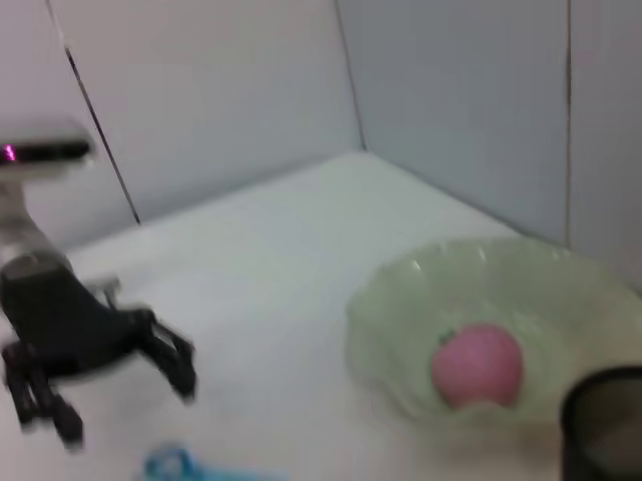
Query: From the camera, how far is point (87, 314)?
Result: Approx. 0.398 metres.
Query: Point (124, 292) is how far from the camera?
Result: Approx. 0.690 metres.
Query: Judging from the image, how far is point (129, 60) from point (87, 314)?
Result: Approx. 0.472 metres.
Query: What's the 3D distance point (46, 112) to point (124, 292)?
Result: Approx. 0.261 metres.
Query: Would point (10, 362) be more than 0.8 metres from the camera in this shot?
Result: No.
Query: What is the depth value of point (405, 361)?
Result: Approx. 0.495 metres.
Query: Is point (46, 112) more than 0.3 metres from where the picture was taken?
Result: Yes.
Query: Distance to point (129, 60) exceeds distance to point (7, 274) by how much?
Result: Approx. 0.361 metres.
